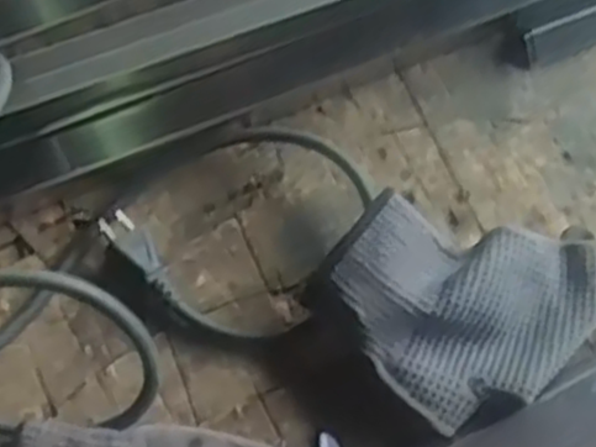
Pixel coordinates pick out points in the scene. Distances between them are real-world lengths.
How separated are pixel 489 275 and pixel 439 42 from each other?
0.163 metres

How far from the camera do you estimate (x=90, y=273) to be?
544 mm

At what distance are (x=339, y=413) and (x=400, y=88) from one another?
20.2cm

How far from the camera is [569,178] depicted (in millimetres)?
555

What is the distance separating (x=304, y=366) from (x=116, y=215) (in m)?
0.138

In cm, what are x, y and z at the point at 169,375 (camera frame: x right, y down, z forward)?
(-7.3, 8.6, 52.9)

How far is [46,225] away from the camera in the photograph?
0.557 m

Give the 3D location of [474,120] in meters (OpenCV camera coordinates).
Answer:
(0.109, -0.064, 0.569)

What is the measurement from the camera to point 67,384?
53.0 cm

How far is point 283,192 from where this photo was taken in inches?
22.02

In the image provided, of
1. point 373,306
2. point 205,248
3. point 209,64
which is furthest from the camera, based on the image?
point 209,64

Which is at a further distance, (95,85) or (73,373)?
(95,85)

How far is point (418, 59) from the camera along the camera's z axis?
576mm

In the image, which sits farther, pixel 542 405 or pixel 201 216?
pixel 201 216

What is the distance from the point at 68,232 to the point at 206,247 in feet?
0.270

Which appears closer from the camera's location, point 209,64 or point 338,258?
point 338,258

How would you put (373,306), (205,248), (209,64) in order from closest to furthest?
(373,306) < (205,248) < (209,64)

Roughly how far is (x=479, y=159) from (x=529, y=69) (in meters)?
0.070

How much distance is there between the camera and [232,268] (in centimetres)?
54.6

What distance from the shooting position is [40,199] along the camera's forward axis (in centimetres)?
56.2

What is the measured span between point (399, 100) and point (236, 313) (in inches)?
6.51

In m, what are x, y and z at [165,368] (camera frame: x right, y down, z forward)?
(-0.075, 0.082, 0.530)

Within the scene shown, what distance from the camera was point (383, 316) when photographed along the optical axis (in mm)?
493
